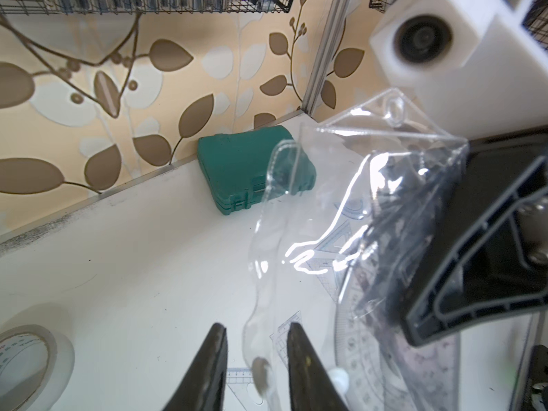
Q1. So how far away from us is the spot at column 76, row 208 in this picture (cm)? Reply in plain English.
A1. About 43.3 centimetres.

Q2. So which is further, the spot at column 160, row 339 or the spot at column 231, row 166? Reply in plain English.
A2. The spot at column 231, row 166, by depth.

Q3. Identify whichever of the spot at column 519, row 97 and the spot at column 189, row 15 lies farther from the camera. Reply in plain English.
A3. The spot at column 189, row 15 is farther.

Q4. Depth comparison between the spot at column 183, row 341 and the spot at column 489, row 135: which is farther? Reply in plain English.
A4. The spot at column 183, row 341 is further.

